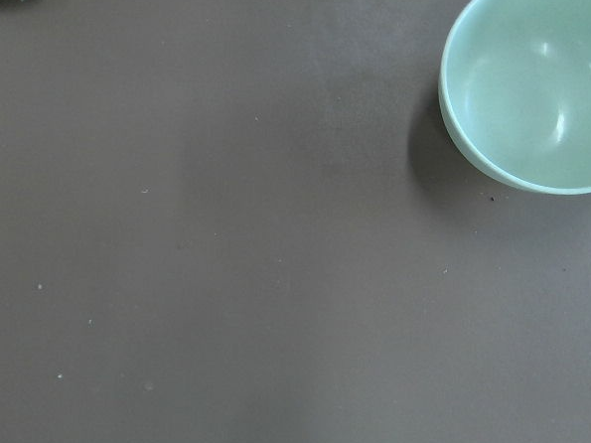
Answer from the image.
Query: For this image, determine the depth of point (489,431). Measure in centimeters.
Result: Approximately 29.5 cm.
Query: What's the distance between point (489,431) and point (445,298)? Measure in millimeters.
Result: 88 mm
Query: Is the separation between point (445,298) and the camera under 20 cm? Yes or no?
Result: no
